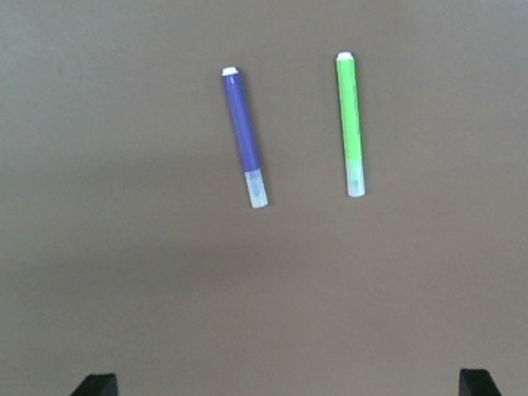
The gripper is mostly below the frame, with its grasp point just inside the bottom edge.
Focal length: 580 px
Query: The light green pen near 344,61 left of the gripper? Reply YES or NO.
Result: NO
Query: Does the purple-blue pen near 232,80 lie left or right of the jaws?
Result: Left!
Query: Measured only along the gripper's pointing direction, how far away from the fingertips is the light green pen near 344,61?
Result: 0.363 m along the approach axis.
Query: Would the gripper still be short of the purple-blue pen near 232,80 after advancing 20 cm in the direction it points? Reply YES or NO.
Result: YES
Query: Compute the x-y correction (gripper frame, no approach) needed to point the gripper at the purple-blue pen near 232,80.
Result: In the gripper's frame, pointing the fingers straight at the purple-blue pen near 232,80 calls for a shift of 0.078 m to the left and 0.107 m up.
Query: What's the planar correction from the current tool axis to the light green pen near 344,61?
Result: Move the gripper 0.025 m to the right and 0.124 m up.
